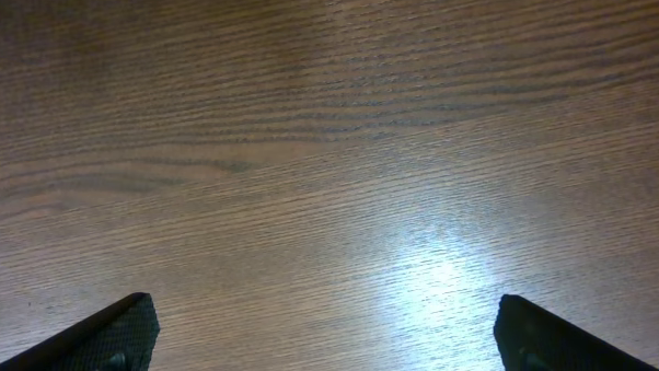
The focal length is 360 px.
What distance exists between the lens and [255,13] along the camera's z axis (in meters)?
0.162

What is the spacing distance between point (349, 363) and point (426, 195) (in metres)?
0.115

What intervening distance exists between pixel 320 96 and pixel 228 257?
0.328 ft

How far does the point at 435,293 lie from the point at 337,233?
70 mm

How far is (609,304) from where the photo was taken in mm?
222

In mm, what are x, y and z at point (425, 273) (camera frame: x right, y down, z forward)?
(55, 50, 206)

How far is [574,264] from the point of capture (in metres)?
0.212

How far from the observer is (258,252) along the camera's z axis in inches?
7.68

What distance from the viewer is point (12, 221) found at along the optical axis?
180mm

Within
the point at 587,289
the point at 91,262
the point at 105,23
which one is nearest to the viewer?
the point at 105,23

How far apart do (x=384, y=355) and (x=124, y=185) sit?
0.179 metres

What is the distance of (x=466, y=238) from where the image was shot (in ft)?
0.663

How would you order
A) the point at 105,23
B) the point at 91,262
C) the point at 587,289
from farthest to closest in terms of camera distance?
the point at 587,289 > the point at 91,262 > the point at 105,23

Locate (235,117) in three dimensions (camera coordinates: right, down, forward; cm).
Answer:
(-4.6, -3.3, 17.4)

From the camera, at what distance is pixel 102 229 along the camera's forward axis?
0.185 metres

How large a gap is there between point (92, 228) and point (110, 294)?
0.133 feet

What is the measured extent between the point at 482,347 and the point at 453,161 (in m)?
0.123

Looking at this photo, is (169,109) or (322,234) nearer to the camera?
(169,109)

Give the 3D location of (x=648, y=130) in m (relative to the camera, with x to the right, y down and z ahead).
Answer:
(0.171, -0.029, 0.192)

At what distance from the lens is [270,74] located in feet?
0.556

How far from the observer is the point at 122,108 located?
0.168 meters

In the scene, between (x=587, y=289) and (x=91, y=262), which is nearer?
(x=91, y=262)

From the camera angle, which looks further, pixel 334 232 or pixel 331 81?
pixel 334 232
